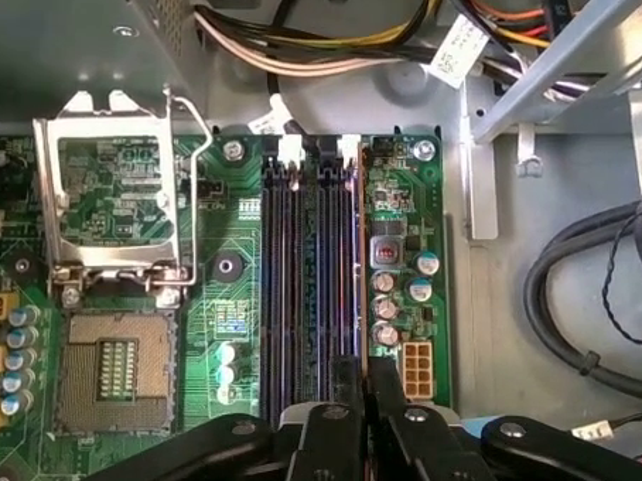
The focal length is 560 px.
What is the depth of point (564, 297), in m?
0.220
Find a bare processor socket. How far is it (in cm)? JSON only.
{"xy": [115, 362], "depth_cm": 19.9}
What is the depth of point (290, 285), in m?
0.200
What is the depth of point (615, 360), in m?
0.213
